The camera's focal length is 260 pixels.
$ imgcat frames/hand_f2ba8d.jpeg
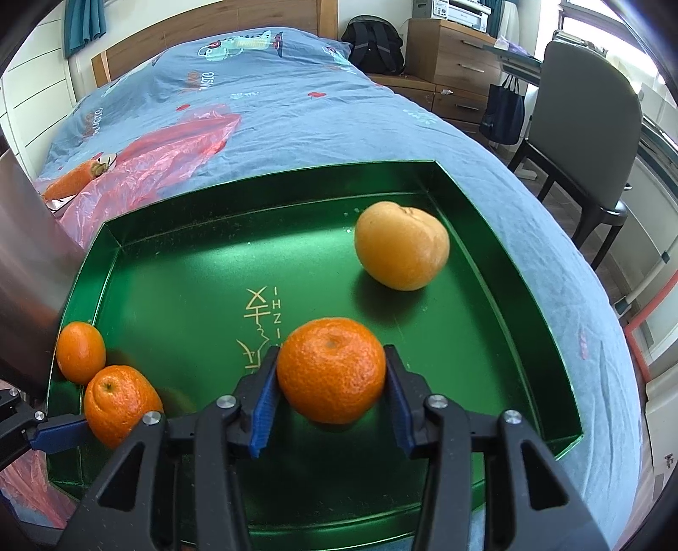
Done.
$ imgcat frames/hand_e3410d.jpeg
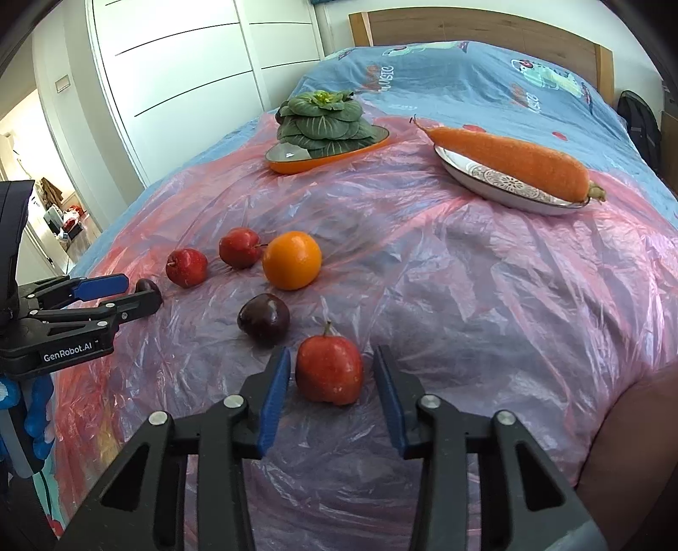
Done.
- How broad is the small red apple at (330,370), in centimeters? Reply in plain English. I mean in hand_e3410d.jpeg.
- To grasp the small red apple at (330,370), the gripper must open about 3.0 centimeters.
